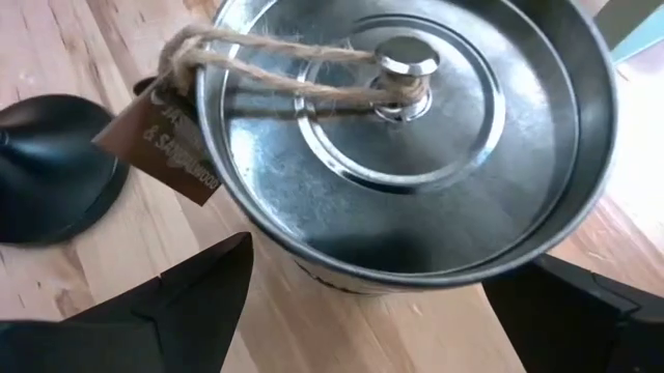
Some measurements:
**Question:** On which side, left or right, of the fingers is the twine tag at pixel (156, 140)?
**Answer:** Left.

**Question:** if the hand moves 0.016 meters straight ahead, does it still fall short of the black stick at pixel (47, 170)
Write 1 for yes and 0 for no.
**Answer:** 1

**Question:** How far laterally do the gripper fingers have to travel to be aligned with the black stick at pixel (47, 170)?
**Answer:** Left by 12.4 centimeters.

